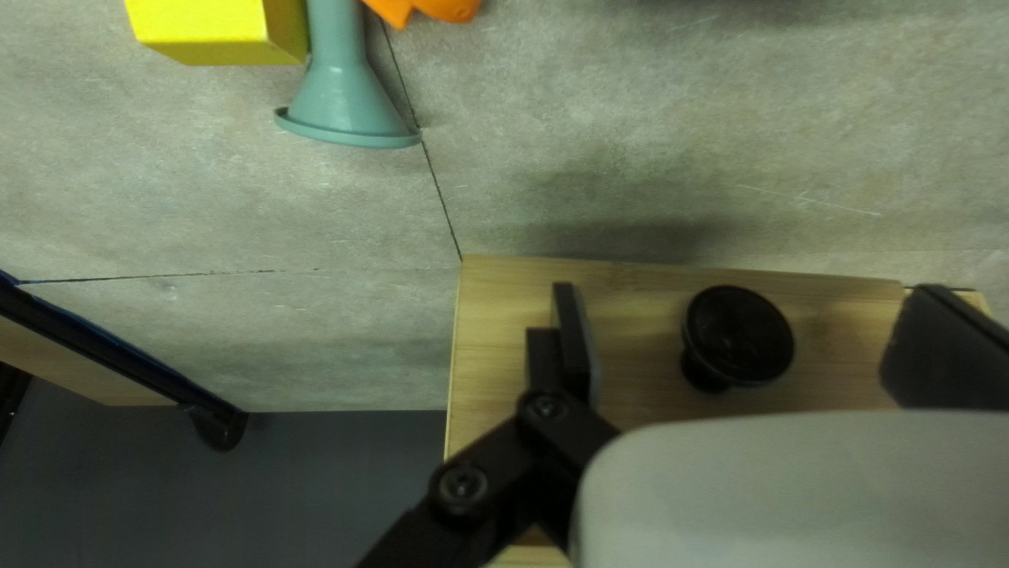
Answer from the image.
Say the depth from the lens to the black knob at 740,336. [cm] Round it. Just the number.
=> 16
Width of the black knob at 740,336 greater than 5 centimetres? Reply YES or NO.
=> NO
